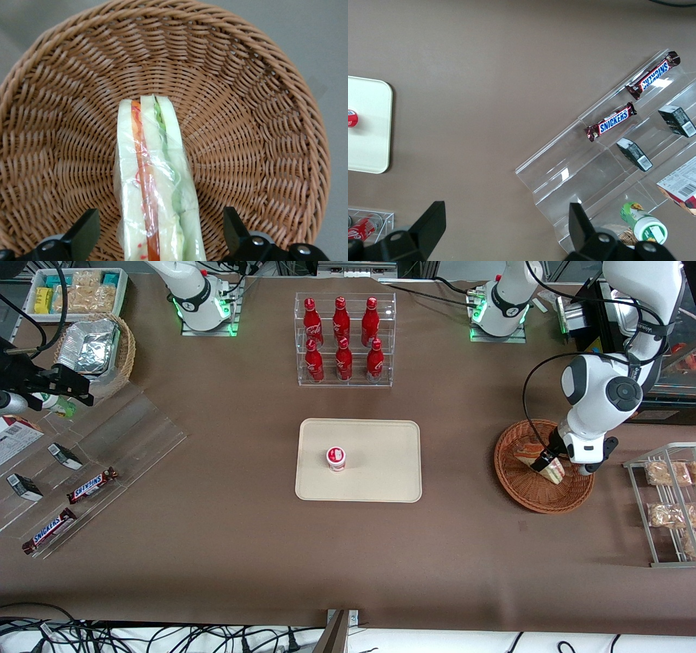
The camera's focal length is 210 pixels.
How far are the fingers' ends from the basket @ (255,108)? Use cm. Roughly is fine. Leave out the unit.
13
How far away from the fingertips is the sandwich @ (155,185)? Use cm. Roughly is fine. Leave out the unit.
3
